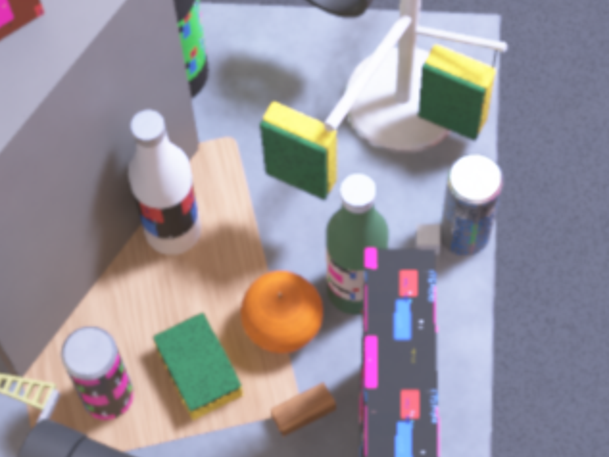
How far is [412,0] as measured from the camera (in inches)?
56.74

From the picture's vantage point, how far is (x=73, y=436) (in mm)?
1331

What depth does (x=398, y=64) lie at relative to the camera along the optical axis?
5.104 ft

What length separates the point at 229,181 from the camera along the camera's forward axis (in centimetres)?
160.6

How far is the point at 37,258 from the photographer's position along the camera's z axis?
4.574 ft

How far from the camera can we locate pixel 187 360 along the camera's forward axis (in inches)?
58.53

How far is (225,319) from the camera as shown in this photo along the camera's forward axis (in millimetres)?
1540

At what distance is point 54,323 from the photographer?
1.518 metres

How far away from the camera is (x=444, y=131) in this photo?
1611mm
